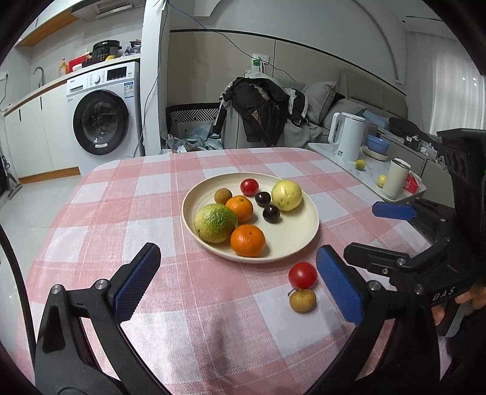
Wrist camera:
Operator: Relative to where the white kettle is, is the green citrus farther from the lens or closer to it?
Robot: Closer
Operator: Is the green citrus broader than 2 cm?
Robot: Yes
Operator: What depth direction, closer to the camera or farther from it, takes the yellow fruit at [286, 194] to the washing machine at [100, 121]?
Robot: Farther
